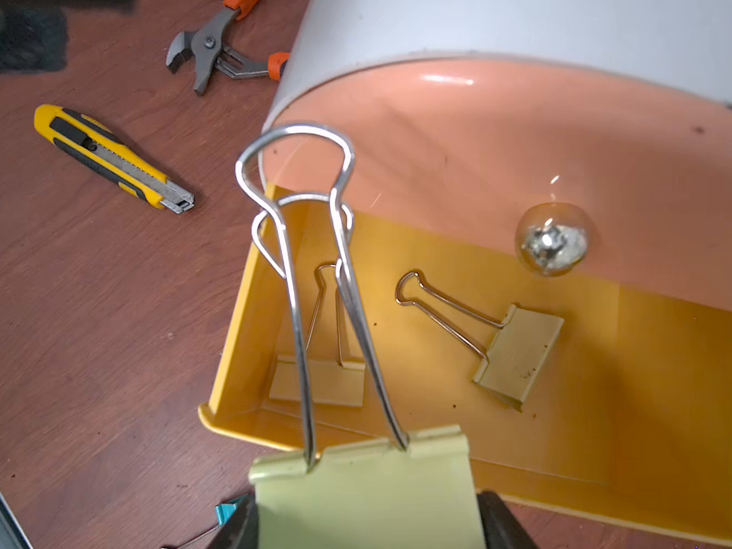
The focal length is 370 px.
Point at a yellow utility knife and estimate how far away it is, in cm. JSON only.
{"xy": [67, 127], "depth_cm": 30.9}
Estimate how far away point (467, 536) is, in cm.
8.2
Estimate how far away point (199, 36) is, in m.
0.335
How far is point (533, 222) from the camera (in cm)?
11.1
